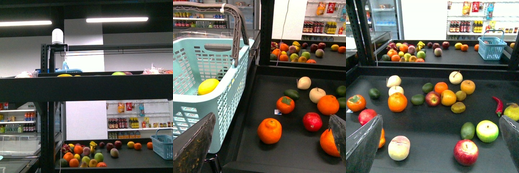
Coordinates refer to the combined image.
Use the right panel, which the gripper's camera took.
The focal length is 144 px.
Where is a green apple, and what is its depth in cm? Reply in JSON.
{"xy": [487, 130], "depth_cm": 56.2}
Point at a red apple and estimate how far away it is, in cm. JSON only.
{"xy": [466, 151], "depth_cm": 47.8}
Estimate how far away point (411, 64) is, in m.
1.147
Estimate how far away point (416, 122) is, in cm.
67.4
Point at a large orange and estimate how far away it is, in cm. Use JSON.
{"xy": [397, 102], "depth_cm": 69.4}
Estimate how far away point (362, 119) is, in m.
0.606
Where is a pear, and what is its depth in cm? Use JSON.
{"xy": [513, 112], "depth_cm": 66.6}
